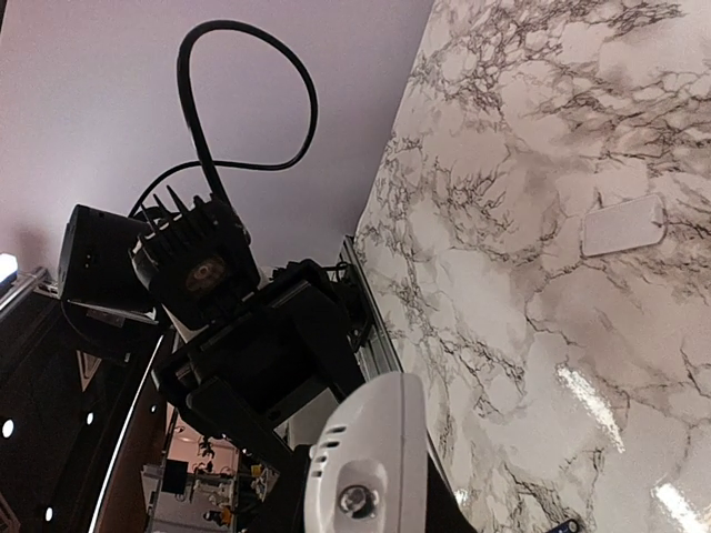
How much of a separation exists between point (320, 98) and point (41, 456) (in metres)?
4.822

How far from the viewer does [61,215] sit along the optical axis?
700 mm

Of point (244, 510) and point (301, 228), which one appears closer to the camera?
point (301, 228)

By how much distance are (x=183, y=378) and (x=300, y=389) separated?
0.062m

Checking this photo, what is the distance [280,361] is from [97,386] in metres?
5.353

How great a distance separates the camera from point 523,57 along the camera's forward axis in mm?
300

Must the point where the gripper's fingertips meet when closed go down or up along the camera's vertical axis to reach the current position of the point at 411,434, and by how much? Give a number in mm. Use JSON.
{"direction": "up", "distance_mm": 24}

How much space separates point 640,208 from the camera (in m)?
0.163

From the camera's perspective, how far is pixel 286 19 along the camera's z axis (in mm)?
623

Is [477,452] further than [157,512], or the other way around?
[157,512]

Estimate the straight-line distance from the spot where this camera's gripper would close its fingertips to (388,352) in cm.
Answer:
38.9

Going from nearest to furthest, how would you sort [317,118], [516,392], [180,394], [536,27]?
1. [180,394]
2. [516,392]
3. [536,27]
4. [317,118]

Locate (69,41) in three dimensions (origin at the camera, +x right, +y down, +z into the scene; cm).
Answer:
(-57.1, -45.7, 55.0)

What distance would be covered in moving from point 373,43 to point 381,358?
0.578 meters

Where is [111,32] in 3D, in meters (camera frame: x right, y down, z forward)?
(-0.468, -0.459, 0.565)

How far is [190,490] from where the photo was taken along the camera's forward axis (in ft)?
8.850

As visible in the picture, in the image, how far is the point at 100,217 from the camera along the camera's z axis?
0.590 ft

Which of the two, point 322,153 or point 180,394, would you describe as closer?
point 180,394

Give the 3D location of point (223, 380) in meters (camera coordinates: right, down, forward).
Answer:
(-0.054, 0.051, 0.157)

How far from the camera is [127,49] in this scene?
23.10 inches

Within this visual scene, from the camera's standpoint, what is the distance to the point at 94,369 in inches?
151.14

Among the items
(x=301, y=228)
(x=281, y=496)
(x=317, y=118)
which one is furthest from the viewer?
(x=301, y=228)

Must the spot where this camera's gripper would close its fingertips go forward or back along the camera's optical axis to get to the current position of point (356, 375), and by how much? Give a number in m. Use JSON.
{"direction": "forward", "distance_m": 0.061}

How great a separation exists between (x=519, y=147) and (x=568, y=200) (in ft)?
0.282

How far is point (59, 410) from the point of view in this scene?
3.373m

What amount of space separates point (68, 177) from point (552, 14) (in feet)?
2.930

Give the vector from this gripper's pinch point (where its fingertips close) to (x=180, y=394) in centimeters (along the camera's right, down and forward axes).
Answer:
(-8.1, 1.1, 6.8)
